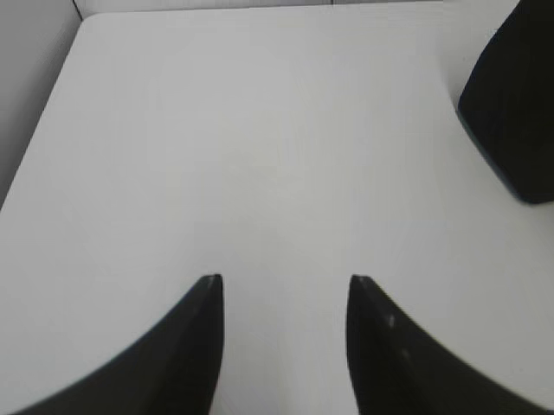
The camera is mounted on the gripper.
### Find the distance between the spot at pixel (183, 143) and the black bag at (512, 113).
30.4 cm.

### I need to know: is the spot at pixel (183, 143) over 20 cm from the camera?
Yes.

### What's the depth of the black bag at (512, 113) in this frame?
36.6 cm.

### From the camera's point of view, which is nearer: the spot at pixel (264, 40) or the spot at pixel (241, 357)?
The spot at pixel (241, 357).

